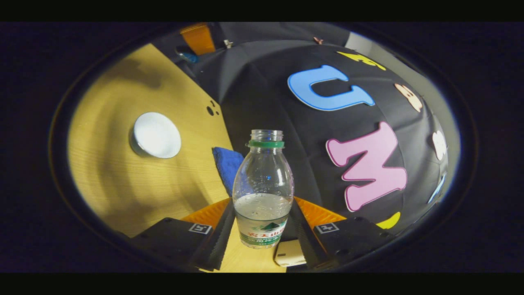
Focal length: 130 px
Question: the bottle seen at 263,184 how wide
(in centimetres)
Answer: ~5.8 centimetres

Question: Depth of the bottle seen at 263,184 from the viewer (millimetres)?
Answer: ~114 millimetres

